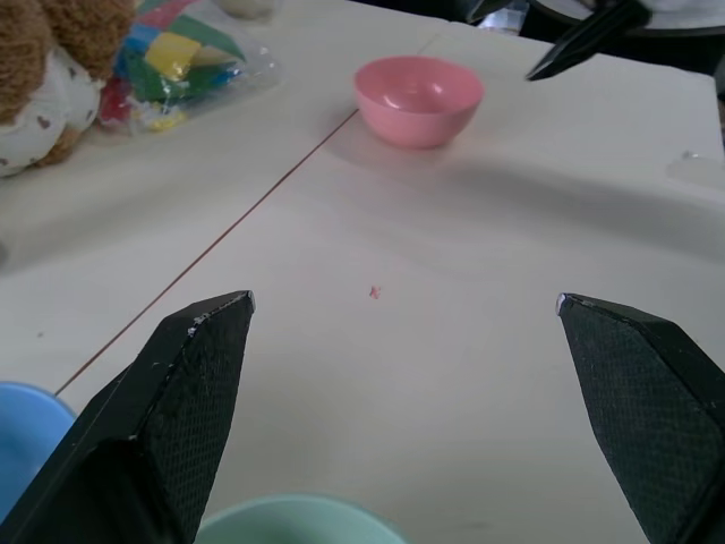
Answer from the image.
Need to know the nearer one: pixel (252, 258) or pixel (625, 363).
pixel (625, 363)

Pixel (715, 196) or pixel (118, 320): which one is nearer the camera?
pixel (118, 320)

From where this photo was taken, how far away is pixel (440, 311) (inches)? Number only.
11.5

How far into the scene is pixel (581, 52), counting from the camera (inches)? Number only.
11.4

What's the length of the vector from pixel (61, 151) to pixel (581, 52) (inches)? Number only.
15.7

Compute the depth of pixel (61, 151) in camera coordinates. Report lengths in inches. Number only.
14.1

